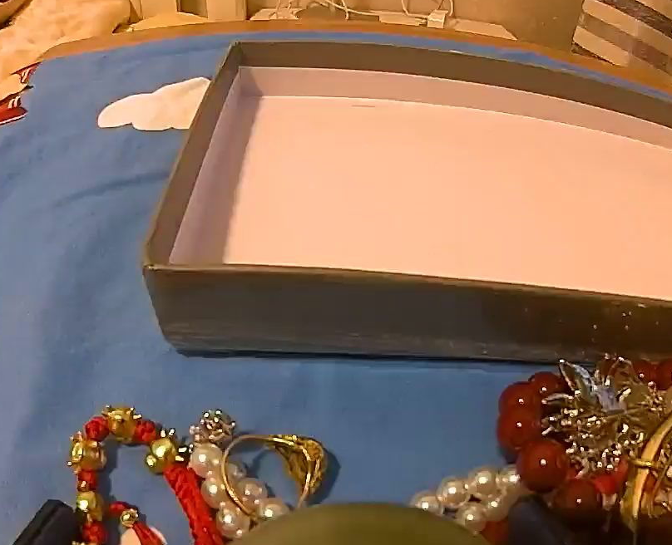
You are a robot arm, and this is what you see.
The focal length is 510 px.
For this image, determine the depth of the point at x=189, y=387.
Answer: 130 mm.
For this image, determine the depth of the point at x=323, y=112.
Answer: 244 mm.
For this image, determine the depth of the point at x=323, y=471.
Answer: 111 mm.
